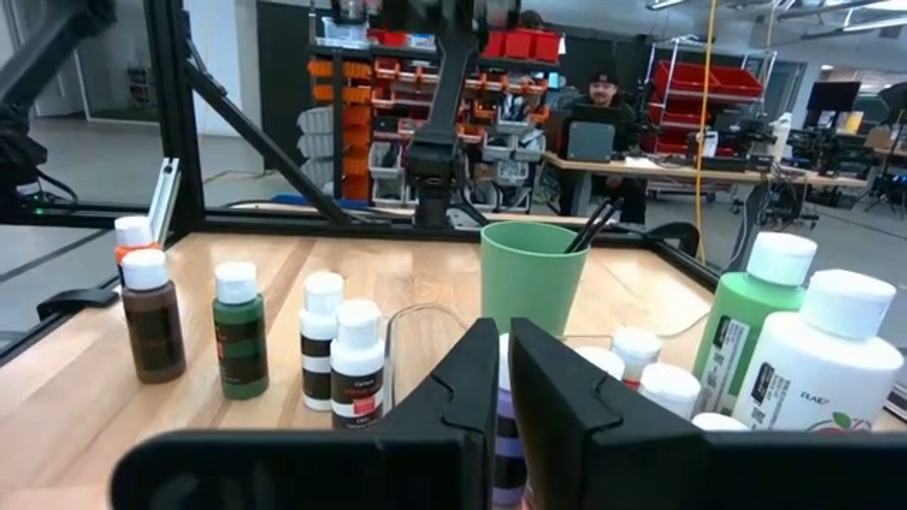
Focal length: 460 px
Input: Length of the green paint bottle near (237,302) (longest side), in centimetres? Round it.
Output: 10 cm.
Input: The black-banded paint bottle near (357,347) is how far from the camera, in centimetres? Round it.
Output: 28 cm.
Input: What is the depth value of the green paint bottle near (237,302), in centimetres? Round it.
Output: 32 cm.
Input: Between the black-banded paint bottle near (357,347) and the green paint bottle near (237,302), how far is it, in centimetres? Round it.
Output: 10 cm.
